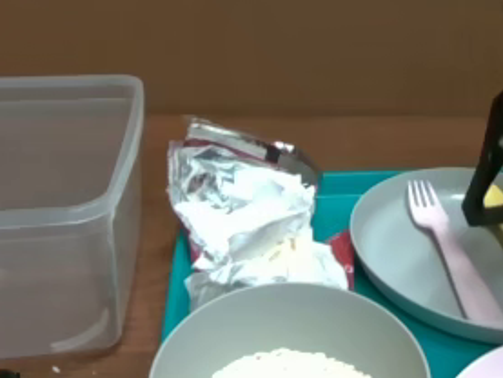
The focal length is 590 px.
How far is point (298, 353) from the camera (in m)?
0.305
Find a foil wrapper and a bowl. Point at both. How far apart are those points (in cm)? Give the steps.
Foil wrapper: at (244, 180), depth ~ 38.8 cm
Bowl: at (296, 317), depth ~ 30.3 cm
Gap in the image plane ~ 8.1 cm
Depth gap = 38.8 - 30.3 = 8.5 cm
Total distance = sqrt(gap in the image plane**2 + depth gap**2) = sqrt(8.1**2 + 8.5**2) = 11.7 cm
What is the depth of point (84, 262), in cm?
28.2
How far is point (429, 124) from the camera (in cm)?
60.9
